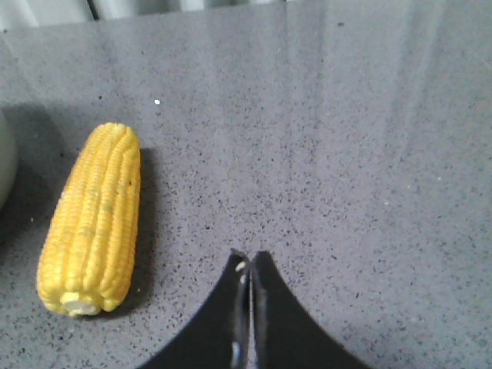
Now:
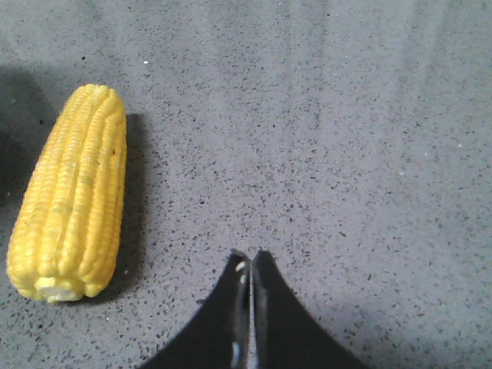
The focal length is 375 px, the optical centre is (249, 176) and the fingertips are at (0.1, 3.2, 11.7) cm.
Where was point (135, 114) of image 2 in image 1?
[147, 148]
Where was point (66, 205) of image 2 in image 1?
[90, 229]
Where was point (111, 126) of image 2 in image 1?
[127, 160]
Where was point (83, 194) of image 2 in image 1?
[104, 220]
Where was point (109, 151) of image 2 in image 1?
[126, 182]
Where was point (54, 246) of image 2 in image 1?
[80, 264]
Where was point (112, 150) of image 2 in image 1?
[129, 181]
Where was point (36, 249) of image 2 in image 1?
[64, 267]
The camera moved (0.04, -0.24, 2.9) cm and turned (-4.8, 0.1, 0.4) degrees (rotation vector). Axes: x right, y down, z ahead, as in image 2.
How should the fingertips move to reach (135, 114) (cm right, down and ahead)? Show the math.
Same point in image 1: (147, 148)
Lens distortion: small
Corrected for the turn = (147, 148) rotated by (4.8, -0.1, -0.4) degrees = (145, 117)
Disparity in x = 145 − 135 = 10 px
Pixels from centre = 145 − 249 = -104 px
Depth = (focal length × move right − pixels from centre × move ahead) / disparity = (375 × 0.04 − (-104) × 2.9) / 10 = (15 − (-301.6)) / 10 = 316.6 / 10 = 31.7 cm
Right of the camera = (x − centre x) × depth / focal length = (135 − 249) × 31.7 / 375 = -9.6 cm
Down from the camera = (y − centre y) × depth / focal length = (114 − 176) × 31.7 / 375 = -5.2 cm
From the fingertips = (right, down, depth) − fingertips = (-9.6, -5.2, 31.7) − (0.1, 3.2, 11.7) = (-9.7, -8.4, 20.0) cm
Would the fingertips close on that exact spot? no
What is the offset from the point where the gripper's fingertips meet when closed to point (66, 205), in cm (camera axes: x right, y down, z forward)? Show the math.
Same point in image 1: (90, 229)
Lens distortion: small
Corrected for the turn = (90, 229) rotated by (4.8, -0.1, -0.4) degrees = (91, 198)
Disparity in x = 91 − 66 = 25 px
Pixels from centre = 91 − 249 = -158 px
Depth = (focal length × move right − pixels from centre × move ahead) / disparity = (375 × 0.04 − (-158) × 2.9) / 25 = (15 − (-458.2)) / 25 = 473.2 / 25 = 18.9 cm
Right of the camera = (x − centre x) × depth / focal length = (66 − 249) × 18.9 / 375 = -9.2 cm
Down from the camera = (y − centre y) × depth / focal length = (205 − 176) × 18.9 / 375 = 1.5 cm
From the fingertips = (right, down, depth) − fingertips = (-9.2, 1.5, 18.9) − (0.1, 3.2, 11.7) = (-9.3, -1.7, 7.2) cm
Would the fingertips close on that exact spot? no
